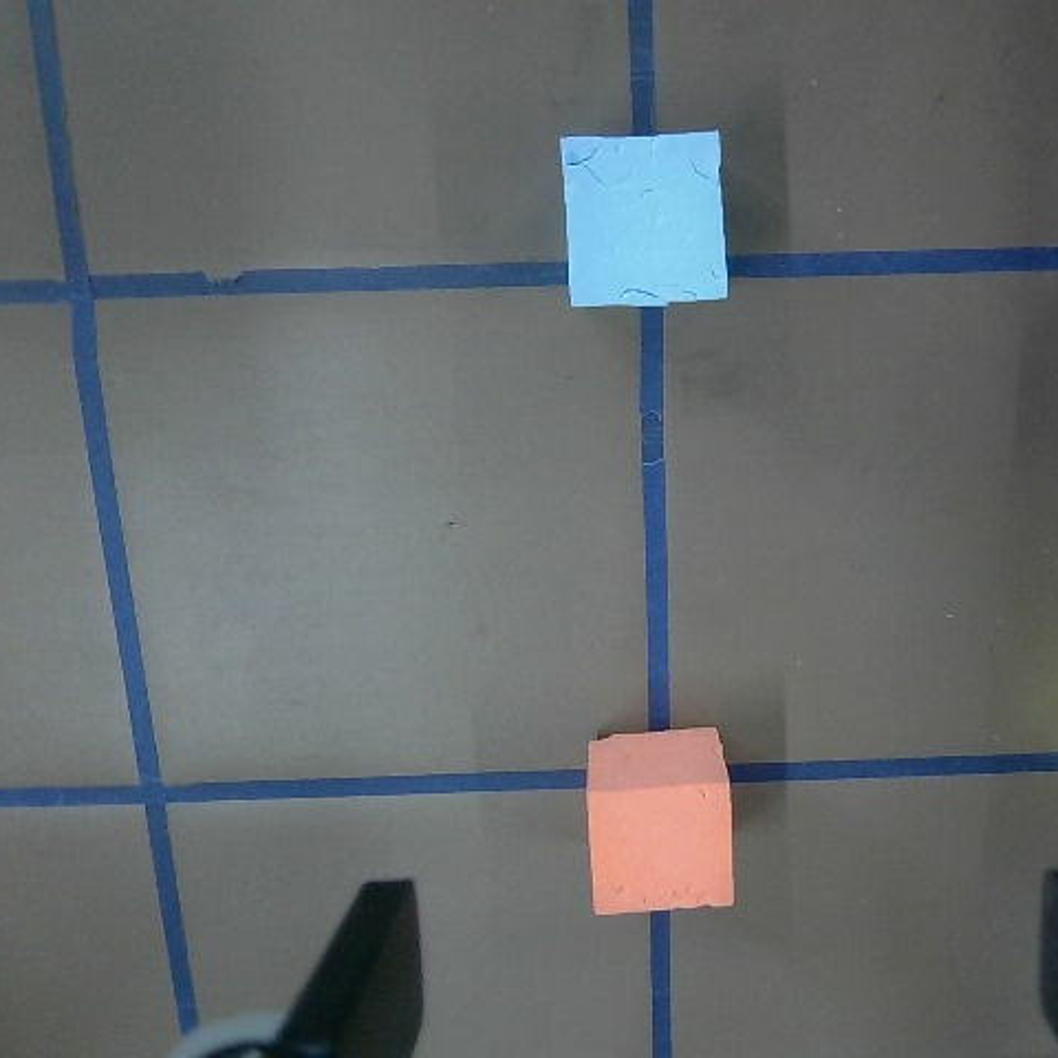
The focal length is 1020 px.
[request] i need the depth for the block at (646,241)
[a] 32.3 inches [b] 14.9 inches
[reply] b
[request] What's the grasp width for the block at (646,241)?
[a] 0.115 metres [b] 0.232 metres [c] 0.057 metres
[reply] c
